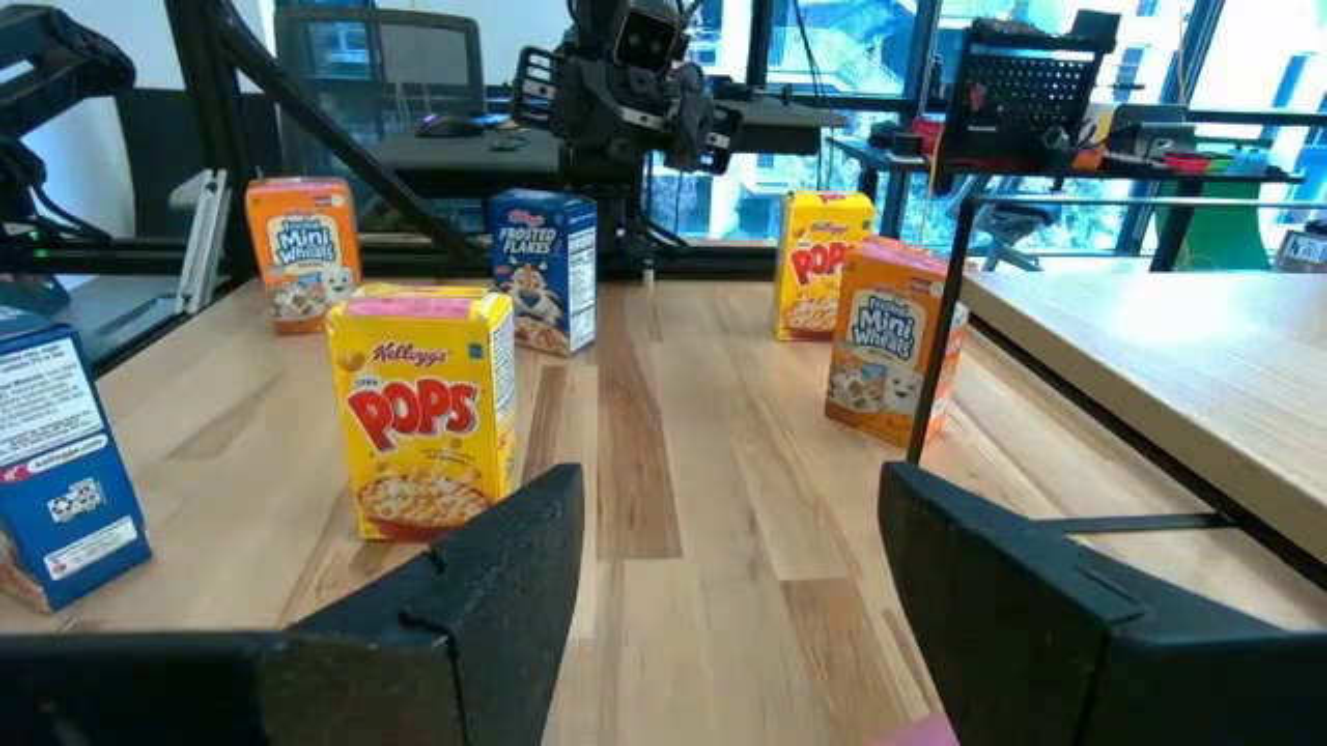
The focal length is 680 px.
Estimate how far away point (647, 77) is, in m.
0.531
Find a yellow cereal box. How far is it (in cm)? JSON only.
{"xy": [826, 216], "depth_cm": 55.4}
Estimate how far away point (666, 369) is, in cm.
54.1
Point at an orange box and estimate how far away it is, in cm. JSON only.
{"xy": [301, 208], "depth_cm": 53.3}
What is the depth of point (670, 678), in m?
0.275
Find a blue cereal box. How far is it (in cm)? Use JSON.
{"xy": [71, 517], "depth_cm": 28.6}
